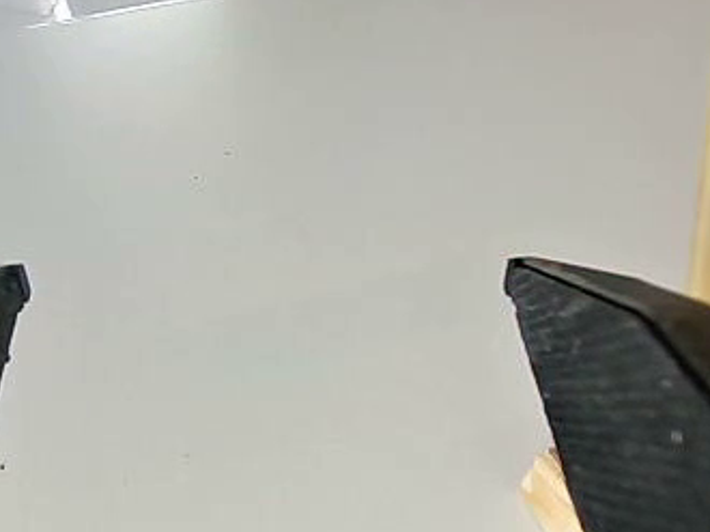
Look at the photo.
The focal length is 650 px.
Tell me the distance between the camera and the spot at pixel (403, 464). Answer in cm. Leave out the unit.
24.4
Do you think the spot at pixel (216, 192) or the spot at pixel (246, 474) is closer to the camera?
spot at pixel (246, 474)
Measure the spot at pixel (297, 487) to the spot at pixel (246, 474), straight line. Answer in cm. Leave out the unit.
1.9
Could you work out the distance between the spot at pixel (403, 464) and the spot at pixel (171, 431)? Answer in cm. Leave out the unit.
8.7
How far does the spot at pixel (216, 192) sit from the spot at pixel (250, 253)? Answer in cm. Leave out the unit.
5.4
